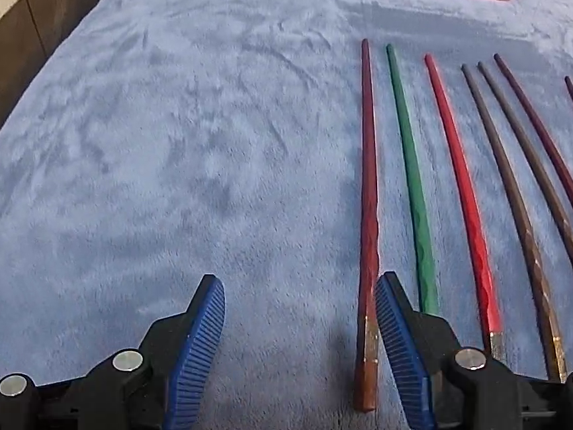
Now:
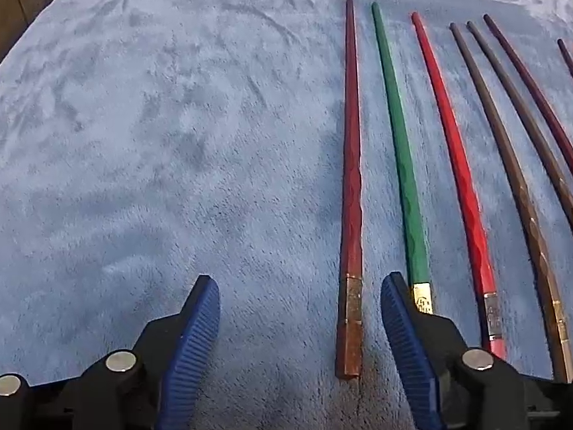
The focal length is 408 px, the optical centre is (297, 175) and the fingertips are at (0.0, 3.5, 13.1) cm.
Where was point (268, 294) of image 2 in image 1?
[292, 335]
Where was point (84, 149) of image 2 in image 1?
[112, 191]
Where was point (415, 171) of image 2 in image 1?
[428, 216]
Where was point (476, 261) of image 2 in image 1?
[483, 302]
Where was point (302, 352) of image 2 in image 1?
[324, 388]
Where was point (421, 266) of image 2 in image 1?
[432, 305]
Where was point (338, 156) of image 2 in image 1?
[356, 203]
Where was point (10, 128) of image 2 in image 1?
[35, 166]
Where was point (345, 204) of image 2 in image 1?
[363, 250]
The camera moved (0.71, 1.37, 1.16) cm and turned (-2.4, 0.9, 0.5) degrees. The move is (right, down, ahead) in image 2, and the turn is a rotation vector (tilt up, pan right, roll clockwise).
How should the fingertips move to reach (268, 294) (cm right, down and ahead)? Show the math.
Same point in image 1: (292, 335)
Lens distortion: too large to triangulate
Depth by eye ≈ 14.9 cm
Right of the camera ≈ -1.1 cm
Down from the camera ≈ 4.5 cm
Offset = (right, down, depth) - fingertips = (-1.1, 4.5, 14.9) - (0.0, 3.5, 13.1) = (-1.1, 1.0, 1.8) cm
If I closed now, would that point be between the fingertips? no
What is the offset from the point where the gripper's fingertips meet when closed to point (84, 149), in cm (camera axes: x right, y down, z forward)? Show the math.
Same point in image 1: (112, 191)
Lens distortion: too large to triangulate
Depth by eye ≈ 18.2 cm
Right of the camera ≈ -10.6 cm
Down from the camera ≈ -1.3 cm
Offset = (right, down, depth) - fingertips = (-10.6, -1.3, 18.2) - (0.0, 3.5, 13.1) = (-10.6, -4.8, 5.1) cm
If I closed now, would that point be between the fingertips? no
